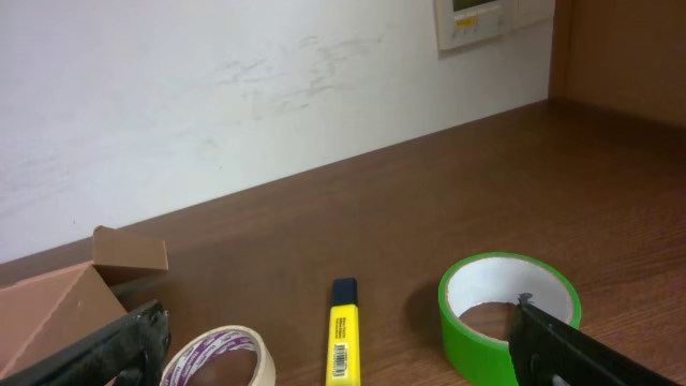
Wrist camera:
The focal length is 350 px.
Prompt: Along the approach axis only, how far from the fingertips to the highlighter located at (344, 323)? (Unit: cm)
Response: Approx. 14.8 centimeters.

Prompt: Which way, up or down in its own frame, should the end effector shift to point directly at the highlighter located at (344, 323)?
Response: Down.

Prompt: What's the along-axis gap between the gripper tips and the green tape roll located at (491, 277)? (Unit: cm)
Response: Approx. 15.4 centimeters.

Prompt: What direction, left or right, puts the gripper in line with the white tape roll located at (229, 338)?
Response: Left.

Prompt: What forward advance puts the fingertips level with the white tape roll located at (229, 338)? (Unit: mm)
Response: Approx. 152 millimeters.

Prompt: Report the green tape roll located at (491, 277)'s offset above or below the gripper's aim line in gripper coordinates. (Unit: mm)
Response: Down 107 millimeters.

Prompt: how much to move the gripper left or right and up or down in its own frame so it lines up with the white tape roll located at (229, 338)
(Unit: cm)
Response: Left 9.8 centimeters, down 17.4 centimeters.

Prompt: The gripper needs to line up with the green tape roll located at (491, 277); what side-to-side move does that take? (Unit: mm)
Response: Right 121 millimeters.

